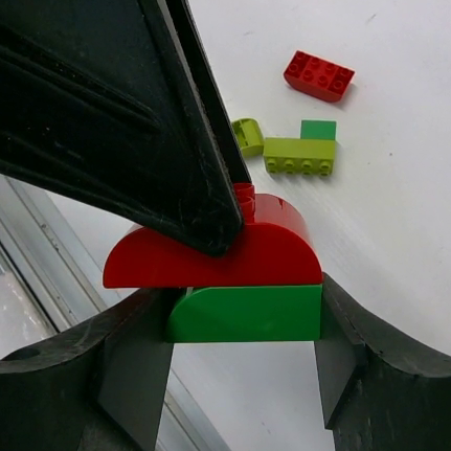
dark green lego in frame: yes
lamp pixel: not in the image
pixel of the yellow-green lego: x=300, y=154
red lego visible: yes
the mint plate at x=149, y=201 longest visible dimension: not in the image
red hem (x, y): not in the image
